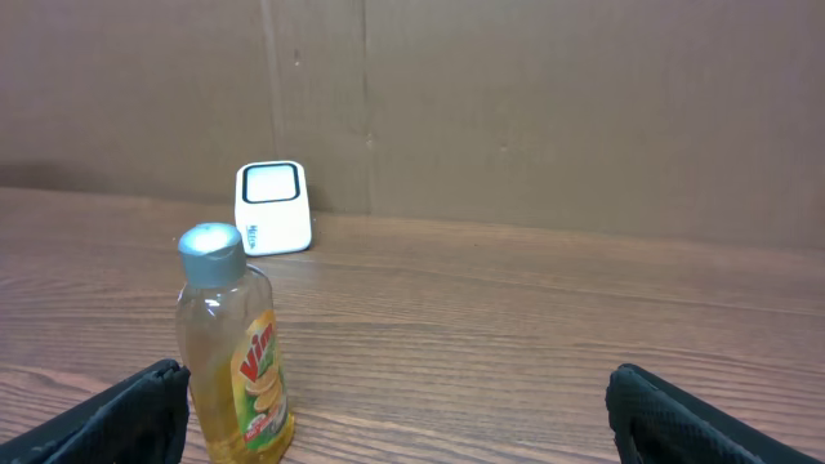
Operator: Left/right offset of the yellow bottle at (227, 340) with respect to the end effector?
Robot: left: 9.9 cm
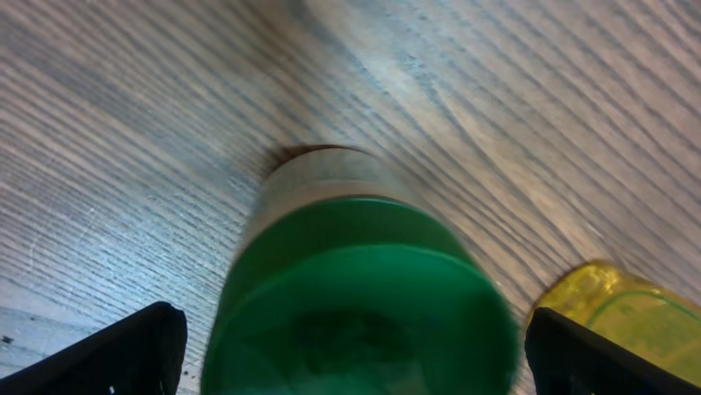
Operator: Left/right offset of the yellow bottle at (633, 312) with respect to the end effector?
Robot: right: 11.8 cm
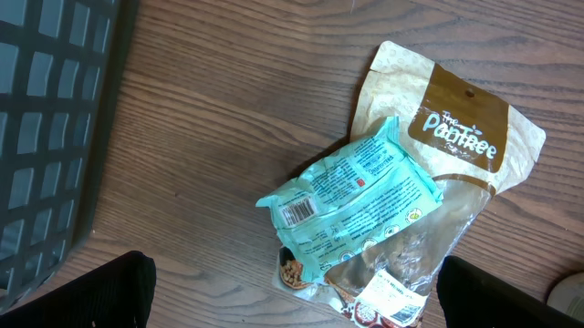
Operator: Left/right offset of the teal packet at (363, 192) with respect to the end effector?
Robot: right: 5.2 cm
